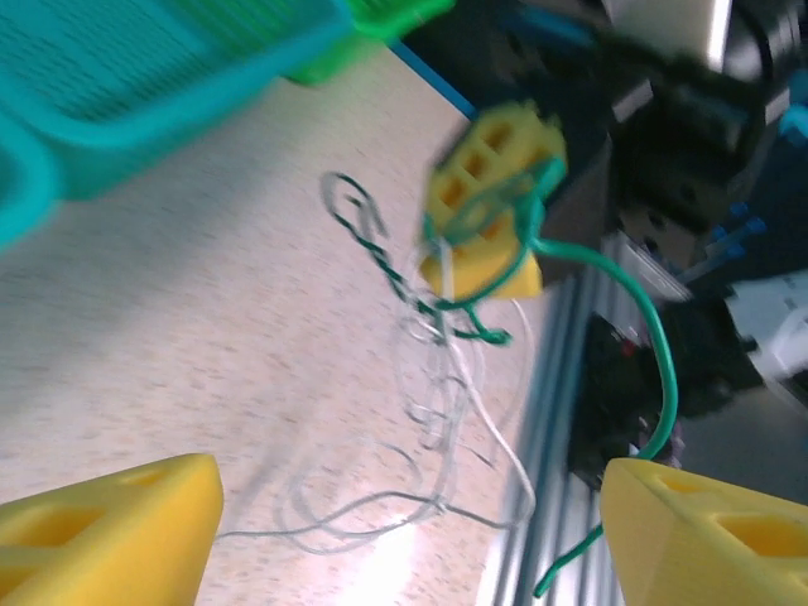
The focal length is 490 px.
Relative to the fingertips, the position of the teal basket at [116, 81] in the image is higher.
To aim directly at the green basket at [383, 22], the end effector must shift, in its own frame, up.
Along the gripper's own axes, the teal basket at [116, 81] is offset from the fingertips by 21.8 cm to the left, 5.5 cm up and 32.0 cm forward.
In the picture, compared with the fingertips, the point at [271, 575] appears lower.
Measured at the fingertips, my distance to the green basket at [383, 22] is 42.8 cm.
